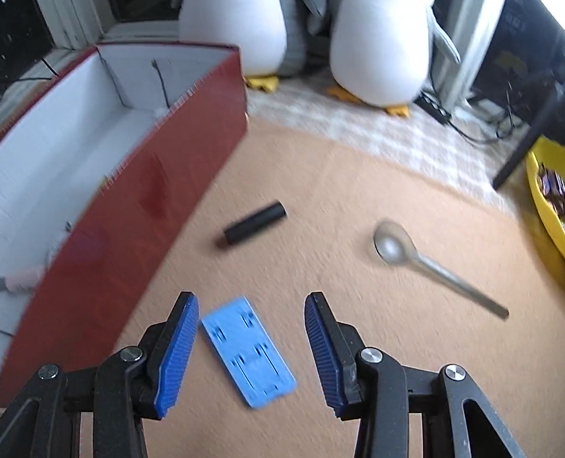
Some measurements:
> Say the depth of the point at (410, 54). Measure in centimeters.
About 25.4 centimeters.
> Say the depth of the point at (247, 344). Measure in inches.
Estimated at 7.6 inches.
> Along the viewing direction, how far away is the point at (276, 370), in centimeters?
Close to 18.7 centimeters.
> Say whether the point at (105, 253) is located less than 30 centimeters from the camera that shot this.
yes
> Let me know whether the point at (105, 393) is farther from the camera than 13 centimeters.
no
